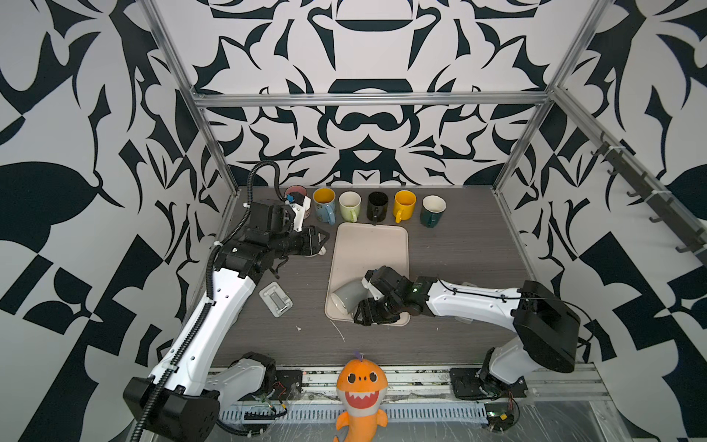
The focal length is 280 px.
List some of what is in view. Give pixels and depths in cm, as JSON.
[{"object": "dark green mug", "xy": [433, 209], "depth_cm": 105.5}, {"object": "blue butterfly mug", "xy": [324, 201], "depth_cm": 103.6}, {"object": "black mug", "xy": [377, 203], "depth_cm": 108.8}, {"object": "yellow mug", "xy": [404, 203], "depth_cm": 105.3}]
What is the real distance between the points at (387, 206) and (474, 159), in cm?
44.1
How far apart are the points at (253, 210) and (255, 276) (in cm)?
12.4
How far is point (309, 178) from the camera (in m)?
1.238
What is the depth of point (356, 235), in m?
1.056
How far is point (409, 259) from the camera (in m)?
0.991
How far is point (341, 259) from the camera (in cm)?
99.3
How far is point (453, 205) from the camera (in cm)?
118.3
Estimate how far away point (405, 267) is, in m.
0.971
